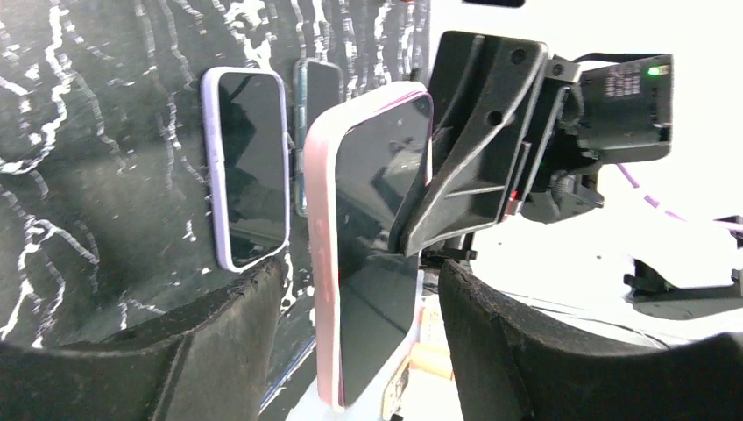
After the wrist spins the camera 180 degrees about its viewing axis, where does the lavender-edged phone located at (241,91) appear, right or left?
Right
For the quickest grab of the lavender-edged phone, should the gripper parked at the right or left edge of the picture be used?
Left
